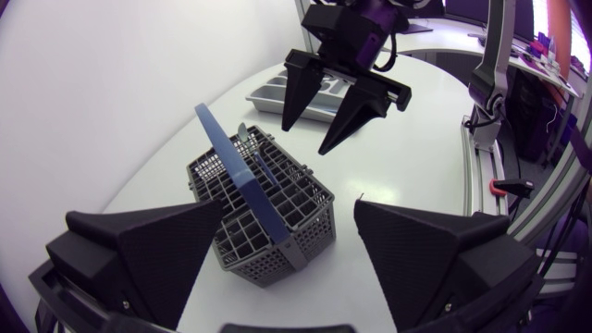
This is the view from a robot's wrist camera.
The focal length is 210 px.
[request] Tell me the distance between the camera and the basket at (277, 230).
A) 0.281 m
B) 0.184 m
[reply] B
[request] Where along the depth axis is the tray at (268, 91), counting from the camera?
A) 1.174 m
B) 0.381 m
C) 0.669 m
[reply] C
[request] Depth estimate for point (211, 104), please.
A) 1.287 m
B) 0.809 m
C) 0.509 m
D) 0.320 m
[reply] B
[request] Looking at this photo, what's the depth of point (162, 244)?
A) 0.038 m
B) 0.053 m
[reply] B
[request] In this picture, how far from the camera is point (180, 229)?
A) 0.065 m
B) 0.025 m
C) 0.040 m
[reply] A
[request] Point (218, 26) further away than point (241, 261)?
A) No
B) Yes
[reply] B
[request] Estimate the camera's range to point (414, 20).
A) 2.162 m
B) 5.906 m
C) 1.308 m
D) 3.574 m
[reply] C
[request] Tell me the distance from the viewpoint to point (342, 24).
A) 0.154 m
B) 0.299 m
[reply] A
